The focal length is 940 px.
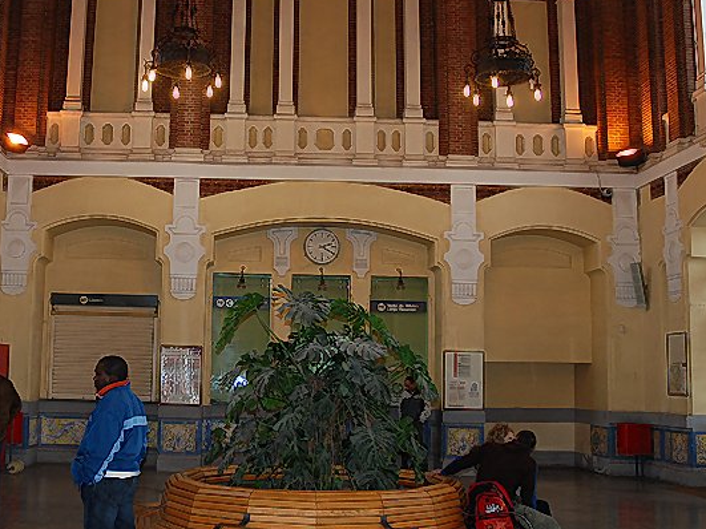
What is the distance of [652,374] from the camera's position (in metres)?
15.6

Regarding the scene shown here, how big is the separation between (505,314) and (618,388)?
2189 mm

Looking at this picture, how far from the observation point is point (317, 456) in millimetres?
6775

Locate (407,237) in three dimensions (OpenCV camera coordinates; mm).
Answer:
(906, -464, 16144)

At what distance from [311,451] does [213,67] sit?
300 inches

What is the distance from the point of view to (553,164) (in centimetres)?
1622

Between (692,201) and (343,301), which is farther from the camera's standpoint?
(692,201)

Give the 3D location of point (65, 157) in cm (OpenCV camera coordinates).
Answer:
(-477, -178, 1523)

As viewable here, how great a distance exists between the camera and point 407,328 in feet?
53.7

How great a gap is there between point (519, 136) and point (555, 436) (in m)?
5.29

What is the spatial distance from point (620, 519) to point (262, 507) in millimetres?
5667

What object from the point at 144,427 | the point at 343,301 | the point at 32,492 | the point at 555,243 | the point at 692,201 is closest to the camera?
the point at 144,427

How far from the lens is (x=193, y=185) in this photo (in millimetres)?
15300

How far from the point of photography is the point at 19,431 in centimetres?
1434

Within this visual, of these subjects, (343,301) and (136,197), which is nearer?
(343,301)

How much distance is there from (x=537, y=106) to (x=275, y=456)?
11.2 meters

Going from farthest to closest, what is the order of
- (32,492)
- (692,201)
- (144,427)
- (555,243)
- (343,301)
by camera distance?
(555,243)
(692,201)
(32,492)
(343,301)
(144,427)

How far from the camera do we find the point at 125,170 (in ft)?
50.1

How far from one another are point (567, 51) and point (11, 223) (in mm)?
9876

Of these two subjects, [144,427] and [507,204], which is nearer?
[144,427]

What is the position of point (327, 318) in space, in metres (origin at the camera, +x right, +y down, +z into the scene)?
(-0.20, 0.42, 7.30)

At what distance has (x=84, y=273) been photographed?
628 inches

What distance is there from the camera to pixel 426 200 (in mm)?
15805
